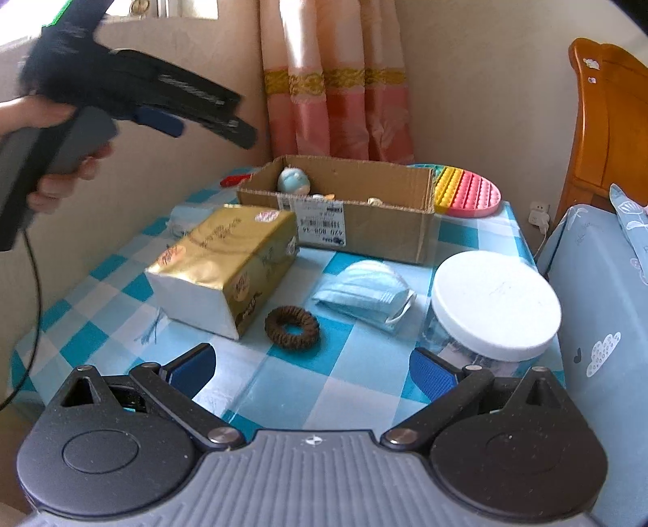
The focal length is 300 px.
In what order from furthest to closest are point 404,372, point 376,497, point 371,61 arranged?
point 371,61
point 404,372
point 376,497

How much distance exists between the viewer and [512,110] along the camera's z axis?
79.9 centimetres

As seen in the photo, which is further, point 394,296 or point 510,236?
point 510,236

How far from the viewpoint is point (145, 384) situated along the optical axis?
73 millimetres

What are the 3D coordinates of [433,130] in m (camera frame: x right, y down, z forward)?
(0.453, -0.566, 0.992)

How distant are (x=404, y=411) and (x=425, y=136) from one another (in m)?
1.109

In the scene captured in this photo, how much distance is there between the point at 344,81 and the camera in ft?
1.892

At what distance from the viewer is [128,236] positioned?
1.392 feet

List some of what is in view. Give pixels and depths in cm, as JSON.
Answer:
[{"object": "cardboard box", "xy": [389, 231], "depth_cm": 30.5}, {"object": "rainbow pop mat", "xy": [466, 193], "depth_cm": 44.3}, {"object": "white-lidded jar", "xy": [494, 304], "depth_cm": 16.9}, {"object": "gold tissue pack", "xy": [227, 264], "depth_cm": 24.0}, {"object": "folded blue face mask", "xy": [365, 298], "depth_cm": 24.1}, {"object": "brown scrunchie", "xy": [293, 327], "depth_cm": 26.2}]

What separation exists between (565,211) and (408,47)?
0.815 m

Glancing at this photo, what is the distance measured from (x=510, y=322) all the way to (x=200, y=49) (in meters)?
0.642

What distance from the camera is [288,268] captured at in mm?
325

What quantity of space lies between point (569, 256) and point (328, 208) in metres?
0.871

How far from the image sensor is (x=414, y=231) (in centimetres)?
29.4

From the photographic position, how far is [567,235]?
726 millimetres

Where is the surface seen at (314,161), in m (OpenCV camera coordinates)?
(-0.001, -0.174, 0.424)

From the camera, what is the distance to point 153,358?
24.0 cm

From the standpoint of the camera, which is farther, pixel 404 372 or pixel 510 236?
pixel 510 236
